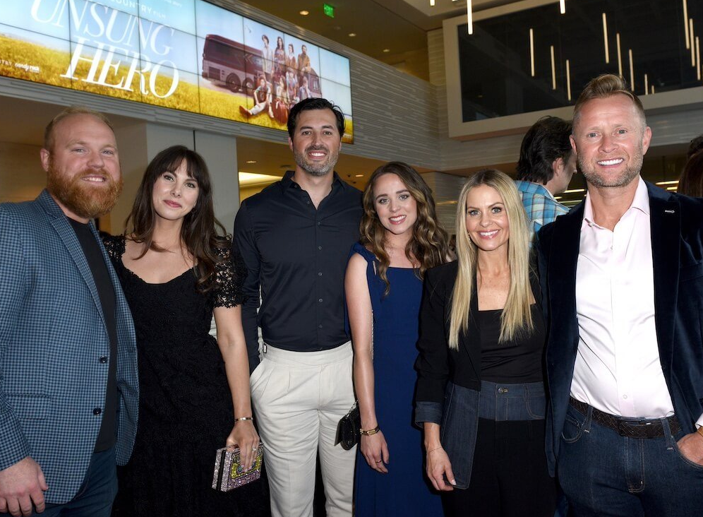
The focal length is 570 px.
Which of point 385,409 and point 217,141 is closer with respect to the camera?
point 385,409

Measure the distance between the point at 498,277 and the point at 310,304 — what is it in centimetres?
90

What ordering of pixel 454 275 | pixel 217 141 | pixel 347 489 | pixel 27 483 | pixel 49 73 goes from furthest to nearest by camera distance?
1. pixel 217 141
2. pixel 49 73
3. pixel 347 489
4. pixel 454 275
5. pixel 27 483

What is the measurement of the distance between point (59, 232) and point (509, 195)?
5.11ft

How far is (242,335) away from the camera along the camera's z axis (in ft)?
7.68

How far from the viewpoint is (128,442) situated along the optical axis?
205cm

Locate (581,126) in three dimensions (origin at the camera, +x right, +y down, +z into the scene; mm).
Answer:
(757, -432, 1855)

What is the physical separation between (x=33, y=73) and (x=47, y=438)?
598 centimetres

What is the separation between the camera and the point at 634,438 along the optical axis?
1.72 metres

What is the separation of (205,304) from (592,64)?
1152 cm

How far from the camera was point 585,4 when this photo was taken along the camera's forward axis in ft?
37.6

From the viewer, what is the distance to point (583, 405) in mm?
1838

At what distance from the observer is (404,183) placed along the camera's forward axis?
2462 millimetres

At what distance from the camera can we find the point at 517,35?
39.9 ft

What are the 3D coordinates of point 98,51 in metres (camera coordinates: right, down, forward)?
(-3.09, -2.52, 6.93)

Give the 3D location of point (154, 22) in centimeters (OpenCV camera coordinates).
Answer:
(-266, -319, 764)

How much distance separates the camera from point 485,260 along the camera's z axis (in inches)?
86.4

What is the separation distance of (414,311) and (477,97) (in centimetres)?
1125

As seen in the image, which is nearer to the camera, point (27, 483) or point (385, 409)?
point (27, 483)

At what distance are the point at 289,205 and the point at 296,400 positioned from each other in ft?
2.99

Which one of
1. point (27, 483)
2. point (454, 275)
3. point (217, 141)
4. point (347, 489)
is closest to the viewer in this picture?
point (27, 483)

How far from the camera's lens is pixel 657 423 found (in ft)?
5.59
